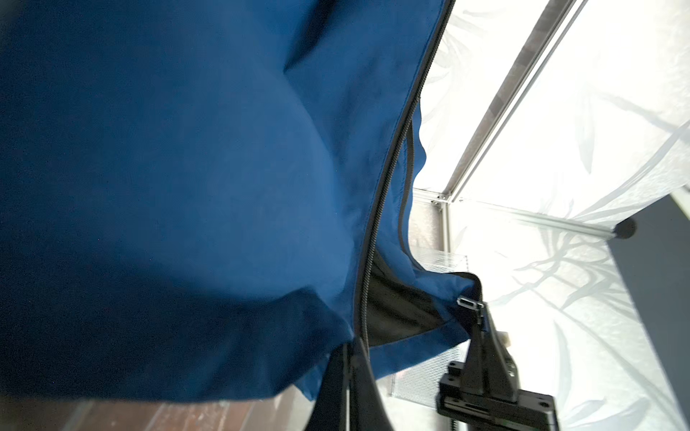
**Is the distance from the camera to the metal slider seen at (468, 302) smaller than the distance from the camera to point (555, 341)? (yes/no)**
Yes.

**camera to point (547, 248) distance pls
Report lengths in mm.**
In this image, the depth of point (547, 248) is roughly 836 mm.

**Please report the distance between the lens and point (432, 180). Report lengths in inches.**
Point (432, 180) has a depth from the camera of 33.8 in.

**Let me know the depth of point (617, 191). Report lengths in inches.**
From where the picture was taken, point (617, 191) is about 29.2 in away.

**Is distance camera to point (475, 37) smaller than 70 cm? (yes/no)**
Yes.

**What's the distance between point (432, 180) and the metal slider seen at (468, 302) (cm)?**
Going straight from point (432, 180) to the metal slider seen at (468, 302) covers 66.5 cm.

